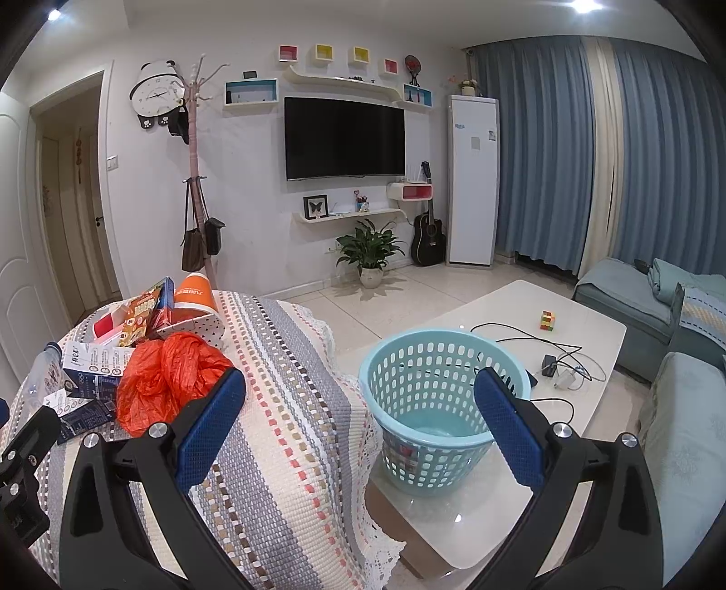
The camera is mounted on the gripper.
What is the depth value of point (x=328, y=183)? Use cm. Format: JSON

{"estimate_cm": 201.7}

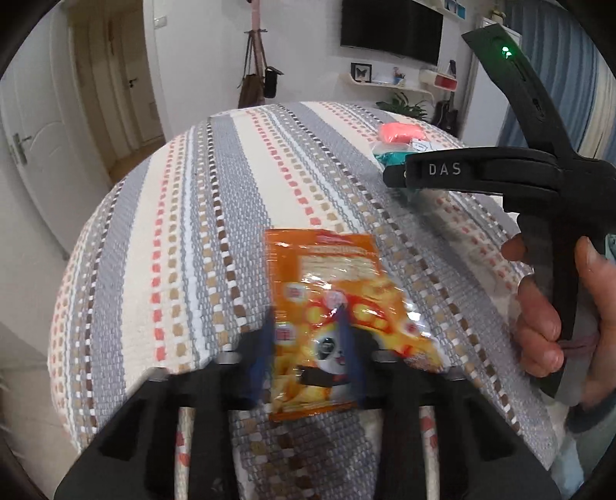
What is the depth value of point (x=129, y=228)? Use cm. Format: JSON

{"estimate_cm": 16.9}

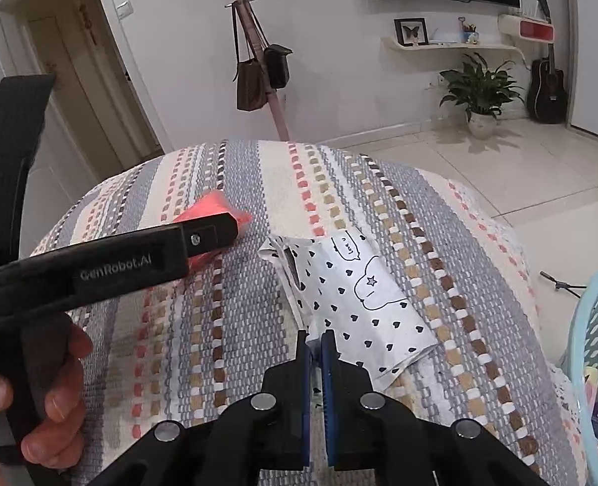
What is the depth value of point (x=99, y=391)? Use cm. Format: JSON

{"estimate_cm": 14.8}

